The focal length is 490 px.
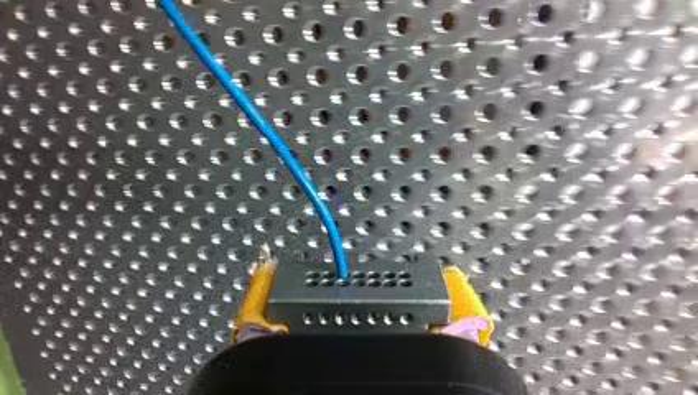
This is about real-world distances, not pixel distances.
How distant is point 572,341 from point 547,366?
0.022 meters

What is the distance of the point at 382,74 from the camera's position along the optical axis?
23.4cm

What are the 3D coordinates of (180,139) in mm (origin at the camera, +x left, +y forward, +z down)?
(94, 272, -40)

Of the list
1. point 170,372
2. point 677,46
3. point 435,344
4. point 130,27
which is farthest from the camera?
point 170,372

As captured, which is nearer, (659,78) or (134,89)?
(659,78)

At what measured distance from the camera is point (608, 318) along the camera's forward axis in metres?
0.256

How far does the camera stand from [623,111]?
0.216 m

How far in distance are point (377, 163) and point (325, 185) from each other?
3.1cm

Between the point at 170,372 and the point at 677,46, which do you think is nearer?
the point at 677,46

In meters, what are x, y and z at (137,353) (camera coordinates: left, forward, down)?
(0.149, 0.346, 0.099)

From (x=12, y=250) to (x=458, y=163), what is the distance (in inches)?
11.82

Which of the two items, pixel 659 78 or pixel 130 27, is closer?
pixel 659 78

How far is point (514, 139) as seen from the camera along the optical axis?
232mm

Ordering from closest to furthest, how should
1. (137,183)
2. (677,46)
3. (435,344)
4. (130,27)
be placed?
(435,344)
(677,46)
(130,27)
(137,183)

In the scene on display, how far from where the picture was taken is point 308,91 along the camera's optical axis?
245mm

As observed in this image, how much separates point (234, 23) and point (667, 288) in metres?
0.247

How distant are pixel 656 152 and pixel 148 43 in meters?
0.248

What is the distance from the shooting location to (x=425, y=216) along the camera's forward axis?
25.7 cm

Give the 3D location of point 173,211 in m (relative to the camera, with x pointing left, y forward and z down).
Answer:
(0.104, 0.292, 0.000)

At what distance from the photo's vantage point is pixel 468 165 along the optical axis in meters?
0.241

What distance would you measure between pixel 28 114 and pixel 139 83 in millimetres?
76

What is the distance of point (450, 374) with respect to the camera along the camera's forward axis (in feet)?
0.254

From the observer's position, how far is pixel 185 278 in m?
0.315
